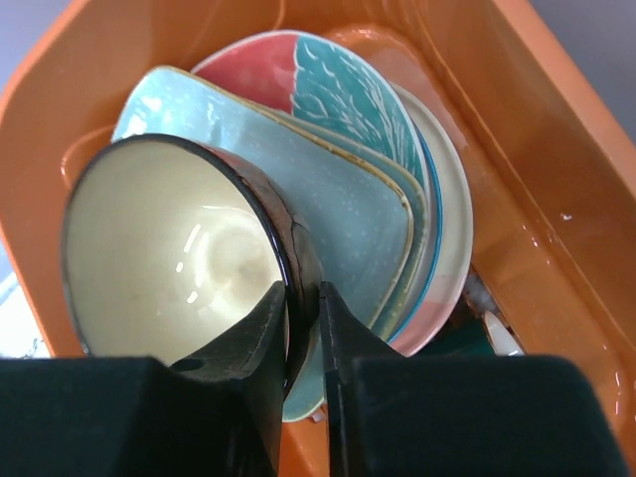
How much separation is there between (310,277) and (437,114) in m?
0.189

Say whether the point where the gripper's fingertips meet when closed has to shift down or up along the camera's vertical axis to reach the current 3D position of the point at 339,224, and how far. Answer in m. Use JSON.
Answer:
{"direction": "up", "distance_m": 0.027}

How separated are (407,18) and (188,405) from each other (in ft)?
0.870

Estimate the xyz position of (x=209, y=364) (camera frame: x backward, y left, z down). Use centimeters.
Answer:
(-7.5, 2.1, 2.4)

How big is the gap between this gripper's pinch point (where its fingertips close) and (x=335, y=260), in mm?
44

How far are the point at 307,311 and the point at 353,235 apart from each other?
57 millimetres

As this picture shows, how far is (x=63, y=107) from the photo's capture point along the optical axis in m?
0.234

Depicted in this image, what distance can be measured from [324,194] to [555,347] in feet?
0.627

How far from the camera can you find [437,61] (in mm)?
243

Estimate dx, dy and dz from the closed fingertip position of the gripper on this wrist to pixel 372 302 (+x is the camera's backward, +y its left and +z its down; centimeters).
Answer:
(-2.4, -2.9, 0.8)

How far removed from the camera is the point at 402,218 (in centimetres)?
16.6

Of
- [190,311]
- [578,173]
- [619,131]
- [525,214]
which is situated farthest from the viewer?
[525,214]

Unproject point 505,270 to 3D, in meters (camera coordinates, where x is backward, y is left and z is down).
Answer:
(-0.263, -0.125, 0.020)

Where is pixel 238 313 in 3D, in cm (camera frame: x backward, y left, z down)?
(-20.1, 4.2, 3.8)

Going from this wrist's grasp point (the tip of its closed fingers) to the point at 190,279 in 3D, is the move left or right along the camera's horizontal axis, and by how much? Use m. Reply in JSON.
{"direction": "left", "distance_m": 0.061}

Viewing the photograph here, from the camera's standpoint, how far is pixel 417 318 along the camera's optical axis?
8.95 inches

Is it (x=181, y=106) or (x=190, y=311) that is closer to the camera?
(x=190, y=311)

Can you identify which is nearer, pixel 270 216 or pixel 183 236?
pixel 270 216

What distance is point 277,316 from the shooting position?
10.9 cm

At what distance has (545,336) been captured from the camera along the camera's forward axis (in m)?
0.257

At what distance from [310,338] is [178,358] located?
0.085 m

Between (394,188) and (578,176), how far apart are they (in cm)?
7.0

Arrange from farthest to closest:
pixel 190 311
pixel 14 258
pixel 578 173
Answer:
pixel 14 258 → pixel 190 311 → pixel 578 173

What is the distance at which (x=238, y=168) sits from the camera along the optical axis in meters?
0.141

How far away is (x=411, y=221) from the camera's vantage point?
16.3cm

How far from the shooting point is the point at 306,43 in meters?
0.226

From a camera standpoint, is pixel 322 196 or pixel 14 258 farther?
pixel 14 258
